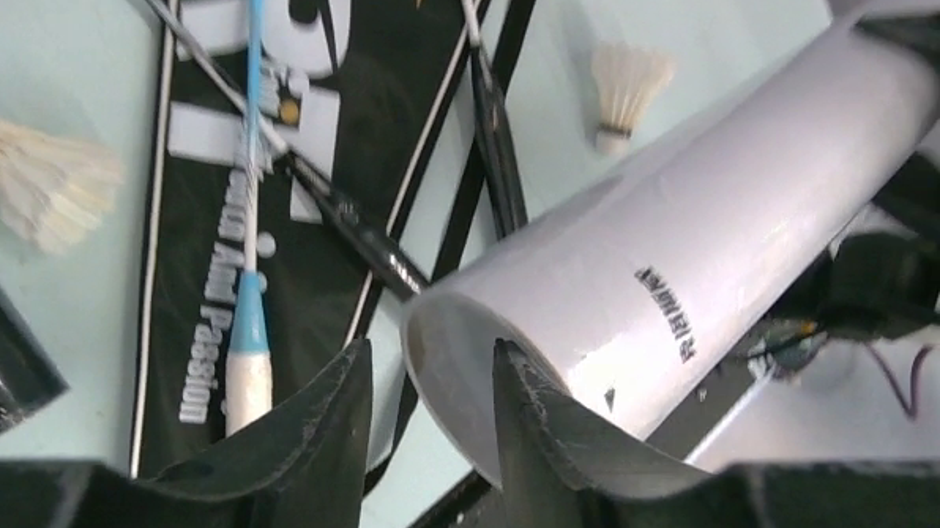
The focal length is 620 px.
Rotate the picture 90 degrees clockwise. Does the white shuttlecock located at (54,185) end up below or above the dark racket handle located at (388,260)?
Above
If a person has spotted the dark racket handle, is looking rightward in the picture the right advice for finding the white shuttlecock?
No
